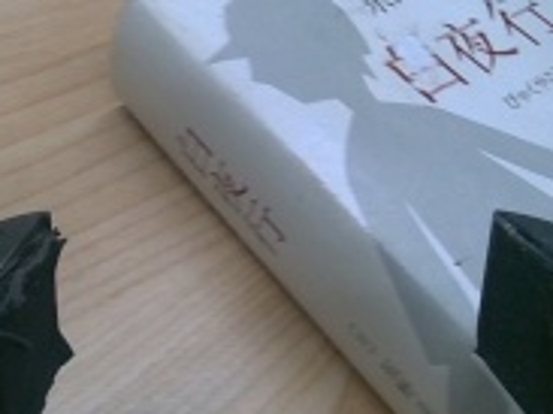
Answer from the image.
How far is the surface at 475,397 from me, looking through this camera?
I'd estimate 125 millimetres.

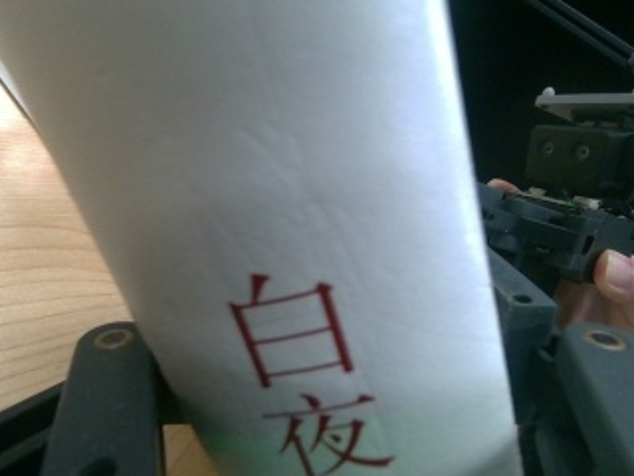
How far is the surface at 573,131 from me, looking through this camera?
I'd estimate 220 millimetres.

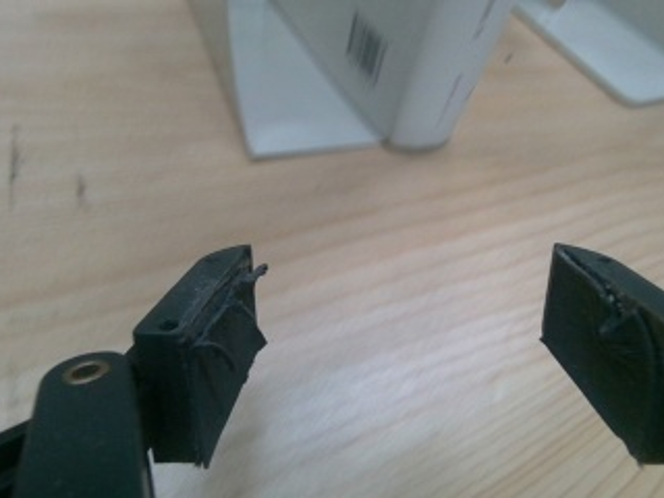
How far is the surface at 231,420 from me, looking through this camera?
I'd estimate 128 millimetres.

